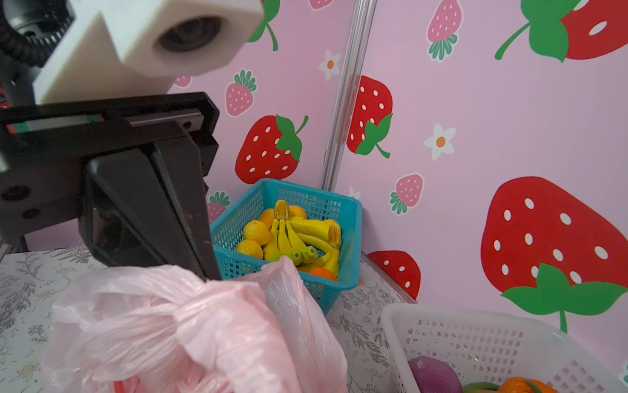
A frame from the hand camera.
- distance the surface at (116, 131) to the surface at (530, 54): 21.7 inches
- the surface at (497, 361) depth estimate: 17.1 inches
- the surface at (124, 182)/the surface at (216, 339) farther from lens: the surface at (124, 182)
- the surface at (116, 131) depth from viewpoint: 4.2 inches
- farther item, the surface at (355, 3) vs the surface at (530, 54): the surface at (355, 3)
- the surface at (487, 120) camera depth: 20.2 inches
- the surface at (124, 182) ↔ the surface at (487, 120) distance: 21.8 inches
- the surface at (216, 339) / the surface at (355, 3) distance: 31.0 inches
